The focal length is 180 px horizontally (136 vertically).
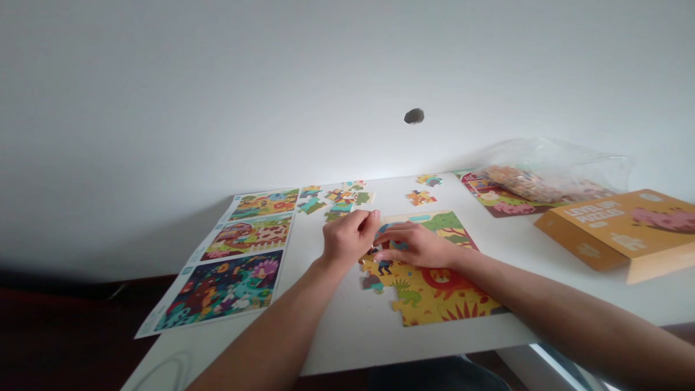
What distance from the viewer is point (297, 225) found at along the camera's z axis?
42.8 centimetres

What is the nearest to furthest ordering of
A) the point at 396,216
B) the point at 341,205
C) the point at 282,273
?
the point at 282,273 < the point at 396,216 < the point at 341,205

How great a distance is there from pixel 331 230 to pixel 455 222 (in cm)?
25.4

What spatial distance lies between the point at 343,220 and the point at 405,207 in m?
0.205

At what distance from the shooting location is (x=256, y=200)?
0.540 meters

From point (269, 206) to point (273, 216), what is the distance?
0.055 metres

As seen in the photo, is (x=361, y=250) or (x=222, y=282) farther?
(x=222, y=282)

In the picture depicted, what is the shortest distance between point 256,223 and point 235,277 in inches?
5.73

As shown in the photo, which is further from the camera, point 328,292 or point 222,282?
point 222,282

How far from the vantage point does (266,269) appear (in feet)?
1.167

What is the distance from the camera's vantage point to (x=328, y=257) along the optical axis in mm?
262

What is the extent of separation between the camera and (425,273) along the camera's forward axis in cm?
27.1

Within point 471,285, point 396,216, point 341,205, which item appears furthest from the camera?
point 341,205

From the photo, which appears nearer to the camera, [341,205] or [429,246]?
[429,246]

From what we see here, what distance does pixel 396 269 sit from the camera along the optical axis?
29.0 cm

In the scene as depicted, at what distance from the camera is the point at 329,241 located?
255 millimetres

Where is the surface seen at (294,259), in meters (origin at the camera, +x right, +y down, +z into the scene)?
(-0.091, 0.152, 0.356)

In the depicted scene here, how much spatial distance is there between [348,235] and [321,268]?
0.252 feet

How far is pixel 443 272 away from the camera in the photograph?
0.263 m

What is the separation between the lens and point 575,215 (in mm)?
224

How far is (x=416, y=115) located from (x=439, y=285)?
42.9 centimetres

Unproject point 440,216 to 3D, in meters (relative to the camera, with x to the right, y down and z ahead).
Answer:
(0.198, 0.061, 0.352)

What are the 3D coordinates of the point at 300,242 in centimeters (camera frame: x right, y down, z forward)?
(-8.6, 12.2, 38.3)
